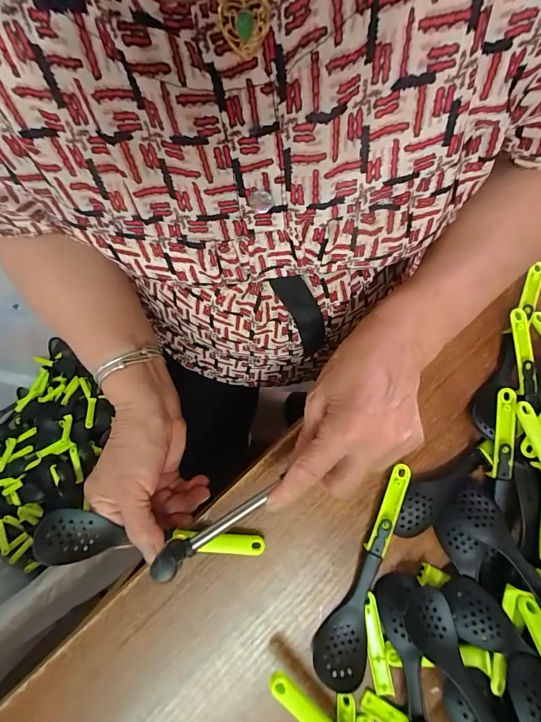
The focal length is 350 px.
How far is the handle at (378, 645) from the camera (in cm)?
28.2
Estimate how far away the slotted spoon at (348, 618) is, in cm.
28.8
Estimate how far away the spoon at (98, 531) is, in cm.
28.0
